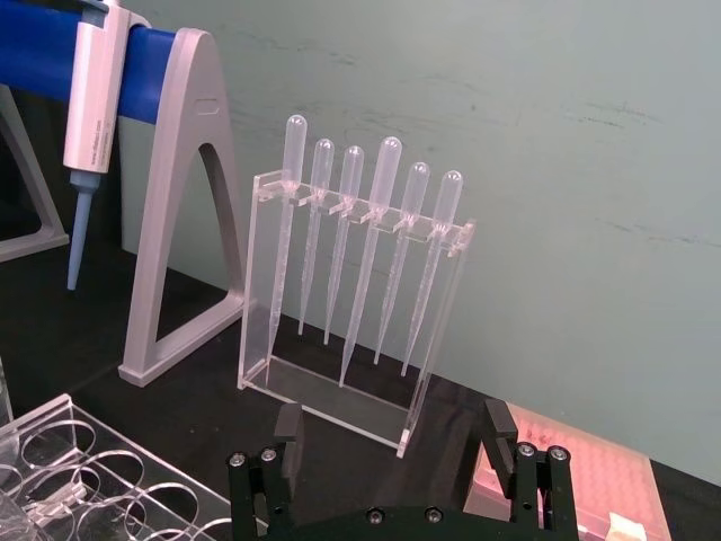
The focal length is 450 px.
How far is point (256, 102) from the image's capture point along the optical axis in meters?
0.767

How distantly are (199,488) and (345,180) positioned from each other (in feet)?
0.684

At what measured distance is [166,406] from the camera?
1.207 ft

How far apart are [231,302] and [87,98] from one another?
24.3 centimetres

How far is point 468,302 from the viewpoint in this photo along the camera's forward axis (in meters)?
0.742

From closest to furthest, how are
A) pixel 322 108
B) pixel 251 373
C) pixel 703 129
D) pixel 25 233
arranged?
pixel 251 373, pixel 703 129, pixel 25 233, pixel 322 108

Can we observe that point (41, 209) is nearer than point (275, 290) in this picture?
No

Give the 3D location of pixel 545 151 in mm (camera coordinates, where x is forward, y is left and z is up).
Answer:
(613, -258, 167)

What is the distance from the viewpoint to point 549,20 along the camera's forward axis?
22.05 inches

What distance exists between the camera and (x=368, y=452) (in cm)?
35.7

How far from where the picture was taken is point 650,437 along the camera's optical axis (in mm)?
707

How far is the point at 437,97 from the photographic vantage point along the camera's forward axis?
2.121 ft

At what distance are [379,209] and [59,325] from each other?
344 millimetres

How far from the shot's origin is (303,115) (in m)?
0.742

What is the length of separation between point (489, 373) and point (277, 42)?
0.662 metres

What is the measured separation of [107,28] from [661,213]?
65.2 cm

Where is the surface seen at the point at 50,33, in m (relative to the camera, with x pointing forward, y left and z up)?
(0.361, 0.254, 0.196)

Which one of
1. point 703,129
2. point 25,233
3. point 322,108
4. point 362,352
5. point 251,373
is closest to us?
point 251,373

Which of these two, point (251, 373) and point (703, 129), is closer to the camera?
point (251, 373)

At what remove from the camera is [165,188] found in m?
0.334

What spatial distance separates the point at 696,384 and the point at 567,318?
20.4 centimetres

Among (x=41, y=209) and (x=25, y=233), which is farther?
(x=25, y=233)

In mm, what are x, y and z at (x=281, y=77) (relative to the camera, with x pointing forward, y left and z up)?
(734, 131, 323)
